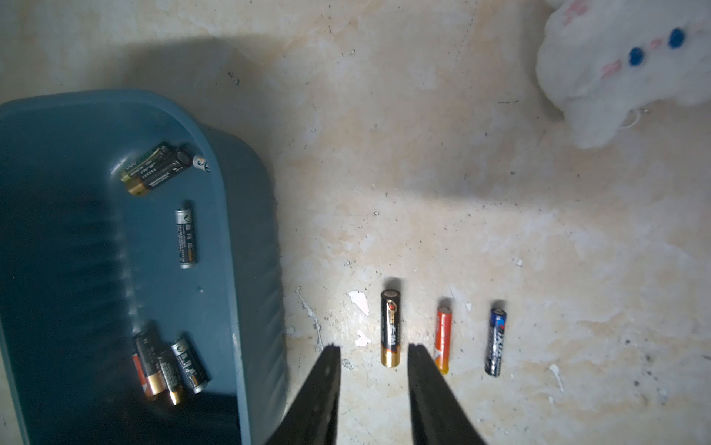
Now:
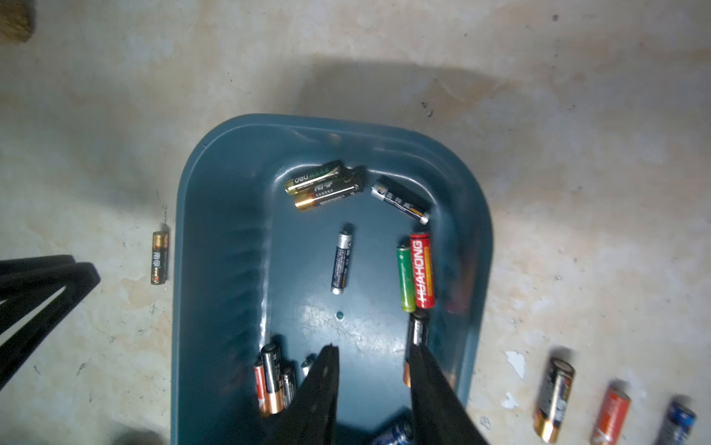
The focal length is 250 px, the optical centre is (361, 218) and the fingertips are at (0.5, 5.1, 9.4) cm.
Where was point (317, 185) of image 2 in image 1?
[143, 168]
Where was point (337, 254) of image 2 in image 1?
[178, 230]
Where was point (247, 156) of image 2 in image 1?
[49, 147]
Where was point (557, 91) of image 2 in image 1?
[337, 39]
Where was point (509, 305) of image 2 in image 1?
[342, 248]
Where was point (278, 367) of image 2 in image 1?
[152, 350]
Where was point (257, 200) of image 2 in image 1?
[97, 193]
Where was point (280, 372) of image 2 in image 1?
[154, 354]
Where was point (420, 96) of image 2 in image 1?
[226, 67]
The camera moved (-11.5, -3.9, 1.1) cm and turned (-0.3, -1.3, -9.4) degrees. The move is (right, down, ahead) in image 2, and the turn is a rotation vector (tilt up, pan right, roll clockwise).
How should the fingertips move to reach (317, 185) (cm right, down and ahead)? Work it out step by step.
Match in image 1: (143, 168)
Lens distortion: small
Corrected for the turn = (143, 168) rotated by (0.3, 1.3, 9.4) degrees = (163, 134)
Parallax in x = 163 - 317 = -154 px
Pixels from centre = 163 - 361 = -198 px
Depth = (focal length * move right - pixels from centre * move ahead) / parallax = (250 * (-11.5) - (-198) * 1.1) / (-154) = (-2875 - (-217.8)) / (-154) = -2657.2 / (-154) = 17.3 cm
Right of the camera: about -3.1 cm
Down from the camera: about -2.1 cm
Offset = (right, down, depth) - fingertips = (-3.1, -2.1, 17.3) - (0.5, 5.1, 9.4) = (-3.6, -7.2, 7.9) cm
Is that point where the fingertips would close? no
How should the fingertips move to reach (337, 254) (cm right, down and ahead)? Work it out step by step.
Match in image 1: (178, 230)
Lens distortion: small
Corrected for the turn = (178, 230) rotated by (0.3, 1.3, 9.4) degrees = (187, 199)
Parallax in x = 187 - 337 = -150 px
Pixels from centre = 187 - 361 = -174 px
Depth = (focal length * move right - pixels from centre * move ahead) / parallax = (250 * (-11.5) - (-174) * 1.1) / (-150) = (-2875 - (-191.4)) / (-150) = -2683.6 / (-150) = 17.9 cm
Right of the camera: about -1.7 cm
Down from the camera: about 2.4 cm
Offset = (right, down, depth) - fingertips = (-1.7, 2.4, 17.9) - (0.5, 5.1, 9.4) = (-2.2, -2.7, 8.5) cm
Is that point where the fingertips would close? no
